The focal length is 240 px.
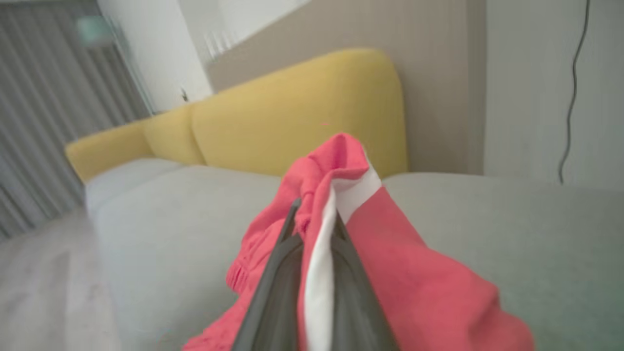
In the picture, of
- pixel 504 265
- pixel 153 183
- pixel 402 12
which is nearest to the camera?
pixel 504 265

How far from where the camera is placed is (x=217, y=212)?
64.1 centimetres

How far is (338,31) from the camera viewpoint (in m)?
0.834

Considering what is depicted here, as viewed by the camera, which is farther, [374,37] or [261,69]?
[261,69]

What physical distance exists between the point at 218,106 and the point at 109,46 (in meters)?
2.738

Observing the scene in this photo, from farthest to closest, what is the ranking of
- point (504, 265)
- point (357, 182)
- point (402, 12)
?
point (402, 12) → point (504, 265) → point (357, 182)

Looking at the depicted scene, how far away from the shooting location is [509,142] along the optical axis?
85.8cm

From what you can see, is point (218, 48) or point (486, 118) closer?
point (486, 118)

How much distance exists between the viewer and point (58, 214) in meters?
2.442

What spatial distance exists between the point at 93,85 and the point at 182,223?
3097 millimetres

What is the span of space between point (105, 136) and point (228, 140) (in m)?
1.715

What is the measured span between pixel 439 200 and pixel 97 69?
364.6 cm

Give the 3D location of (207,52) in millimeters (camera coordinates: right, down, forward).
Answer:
(-686, -876, 1530)

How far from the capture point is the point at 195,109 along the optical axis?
1.323 m

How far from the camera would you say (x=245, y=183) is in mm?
815

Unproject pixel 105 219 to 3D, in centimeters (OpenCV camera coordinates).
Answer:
(-80.0, 12.8, 89.2)

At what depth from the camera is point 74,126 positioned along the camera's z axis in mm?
2465

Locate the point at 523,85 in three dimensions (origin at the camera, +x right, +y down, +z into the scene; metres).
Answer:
(0.703, -0.338, 0.764)

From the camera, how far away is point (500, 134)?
868 millimetres

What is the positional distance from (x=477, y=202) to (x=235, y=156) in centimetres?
97.7

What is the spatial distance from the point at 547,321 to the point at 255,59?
1346mm

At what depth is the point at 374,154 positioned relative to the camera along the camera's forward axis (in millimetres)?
678

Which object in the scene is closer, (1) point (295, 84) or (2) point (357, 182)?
(2) point (357, 182)
